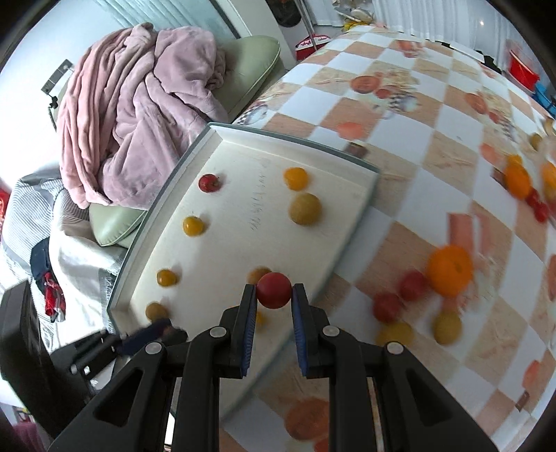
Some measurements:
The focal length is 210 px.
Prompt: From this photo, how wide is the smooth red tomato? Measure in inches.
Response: 0.7 inches.

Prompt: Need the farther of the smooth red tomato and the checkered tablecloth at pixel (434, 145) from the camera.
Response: The checkered tablecloth.

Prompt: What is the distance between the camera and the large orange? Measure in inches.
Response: 4.2 inches.

